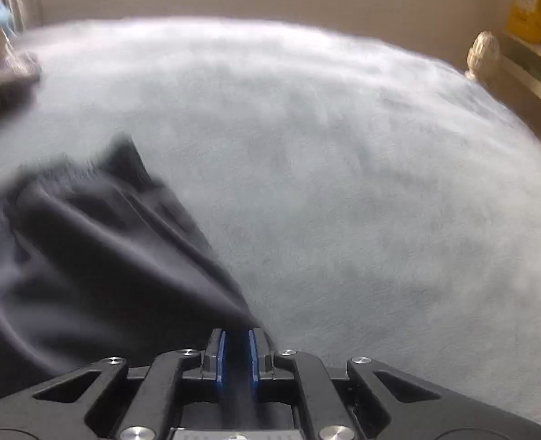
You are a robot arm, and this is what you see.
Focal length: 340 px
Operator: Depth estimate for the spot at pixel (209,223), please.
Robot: 21.8 cm
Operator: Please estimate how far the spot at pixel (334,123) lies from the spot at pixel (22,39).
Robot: 84.5 cm
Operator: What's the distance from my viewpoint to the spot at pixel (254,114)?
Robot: 33.4 cm
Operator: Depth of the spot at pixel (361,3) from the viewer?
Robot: 117.7 cm
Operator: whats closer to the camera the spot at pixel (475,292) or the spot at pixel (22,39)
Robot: the spot at pixel (475,292)
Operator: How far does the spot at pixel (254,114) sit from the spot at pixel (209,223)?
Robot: 16.1 cm
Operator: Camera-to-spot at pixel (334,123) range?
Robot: 33.9 cm
